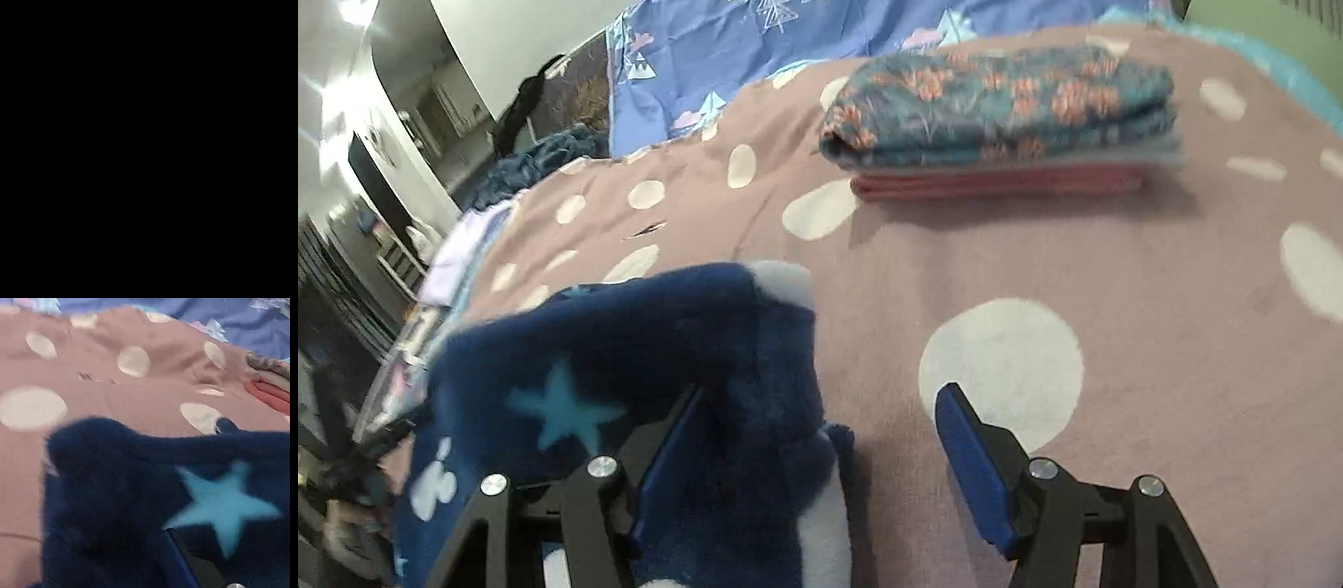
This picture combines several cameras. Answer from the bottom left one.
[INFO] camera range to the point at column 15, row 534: 165 millimeters
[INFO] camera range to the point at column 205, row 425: 334 millimeters
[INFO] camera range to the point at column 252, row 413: 406 millimeters
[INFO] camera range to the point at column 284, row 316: 1080 millimeters
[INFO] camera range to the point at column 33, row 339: 510 millimeters
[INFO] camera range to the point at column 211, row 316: 985 millimeters
